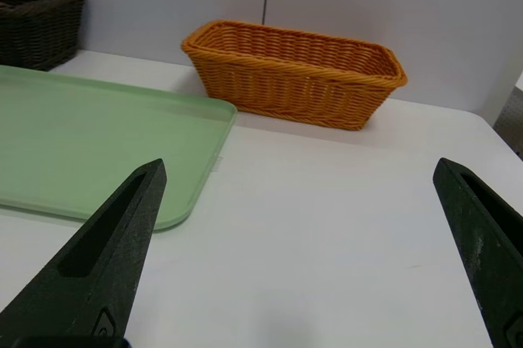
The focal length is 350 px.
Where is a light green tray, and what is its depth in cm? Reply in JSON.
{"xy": [37, 137], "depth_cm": 37.9}
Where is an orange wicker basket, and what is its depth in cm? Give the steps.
Position in the image: (307, 77)
Endpoints: (190, 58), (391, 91)
Size in the image = sqrt((391 - 190)^2 + (91 - 58)^2) = 204 px
True size ≈ 25.2 cm
Distance = focal length * true size / size in the image = 350 * 25.2 / 204 = 43.2 cm
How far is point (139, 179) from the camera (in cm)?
10.4
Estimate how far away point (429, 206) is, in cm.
36.7
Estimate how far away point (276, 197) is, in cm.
34.8
